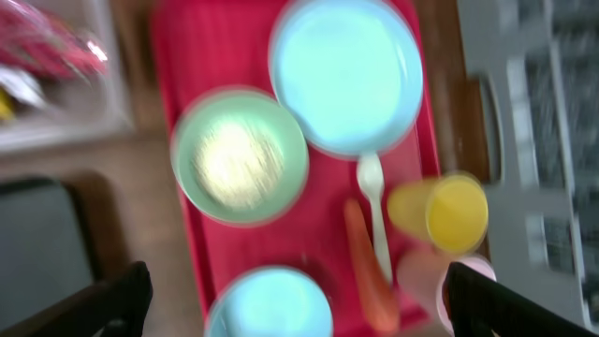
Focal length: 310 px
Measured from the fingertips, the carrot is 26.7 cm away.
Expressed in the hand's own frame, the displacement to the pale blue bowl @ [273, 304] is 2.7 cm left, 20.0 cm down and 15.7 cm forward.
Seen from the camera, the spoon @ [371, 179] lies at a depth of 35.1 cm.
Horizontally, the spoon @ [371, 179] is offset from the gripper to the right.
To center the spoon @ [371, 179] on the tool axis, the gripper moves 8.3 cm right and 9.2 cm down.
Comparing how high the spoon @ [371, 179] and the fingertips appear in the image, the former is higher.
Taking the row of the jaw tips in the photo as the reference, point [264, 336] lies below it.
